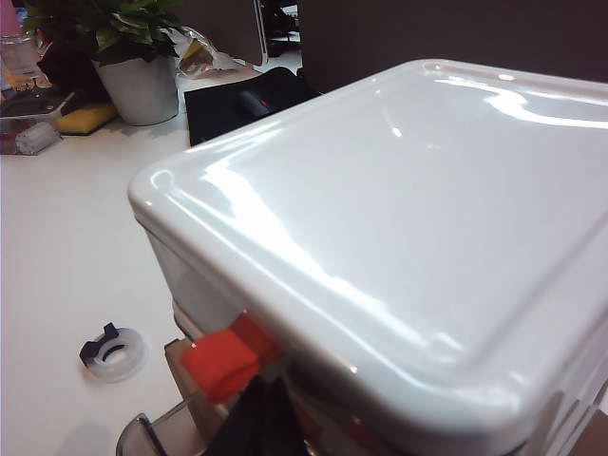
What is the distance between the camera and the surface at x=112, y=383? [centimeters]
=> Estimated at 37.4 cm.
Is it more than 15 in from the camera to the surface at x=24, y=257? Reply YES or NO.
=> YES
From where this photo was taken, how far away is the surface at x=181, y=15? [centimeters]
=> 124.1 cm, roughly.
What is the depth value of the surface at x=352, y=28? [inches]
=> The depth is 28.1 in.
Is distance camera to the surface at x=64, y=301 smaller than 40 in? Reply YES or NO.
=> YES
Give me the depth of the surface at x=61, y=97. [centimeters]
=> Around 94.3 cm.
